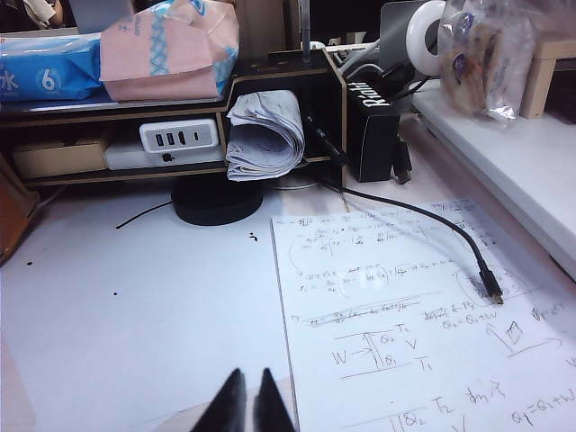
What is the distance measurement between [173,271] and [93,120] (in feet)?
0.577

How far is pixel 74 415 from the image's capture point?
249 mm

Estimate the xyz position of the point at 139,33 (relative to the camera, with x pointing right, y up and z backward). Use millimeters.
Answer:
(-143, 168, -381)

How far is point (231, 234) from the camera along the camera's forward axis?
1.340ft

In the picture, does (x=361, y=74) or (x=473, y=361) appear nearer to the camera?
(x=473, y=361)

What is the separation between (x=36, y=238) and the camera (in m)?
0.422

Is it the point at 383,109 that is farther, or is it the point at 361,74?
the point at 361,74

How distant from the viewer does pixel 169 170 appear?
0.449 metres

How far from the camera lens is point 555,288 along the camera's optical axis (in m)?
0.318

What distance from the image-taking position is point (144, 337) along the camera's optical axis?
11.79 inches

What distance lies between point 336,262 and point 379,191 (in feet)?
0.459

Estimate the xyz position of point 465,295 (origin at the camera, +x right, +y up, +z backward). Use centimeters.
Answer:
(13.3, -6.2, -31.7)

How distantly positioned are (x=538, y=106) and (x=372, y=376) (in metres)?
0.379

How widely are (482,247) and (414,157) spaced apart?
19.9 cm

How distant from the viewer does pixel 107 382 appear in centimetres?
26.8

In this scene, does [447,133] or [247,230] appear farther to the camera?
[447,133]

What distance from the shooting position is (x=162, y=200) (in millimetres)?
476

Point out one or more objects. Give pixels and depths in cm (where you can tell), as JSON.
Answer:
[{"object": "black cable", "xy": [487, 281]}, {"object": "shelf", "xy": [196, 110], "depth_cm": 40.5}, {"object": "written sheet", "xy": [405, 315], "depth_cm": 30.2}]
